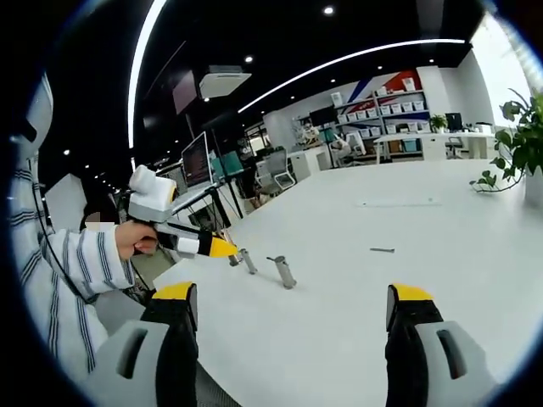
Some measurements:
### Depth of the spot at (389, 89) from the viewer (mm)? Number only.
3573

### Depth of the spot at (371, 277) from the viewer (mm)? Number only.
266

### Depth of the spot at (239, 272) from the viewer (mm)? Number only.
401

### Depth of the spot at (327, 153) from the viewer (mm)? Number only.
4008

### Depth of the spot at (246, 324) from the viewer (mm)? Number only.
249

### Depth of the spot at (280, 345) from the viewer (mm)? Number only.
199

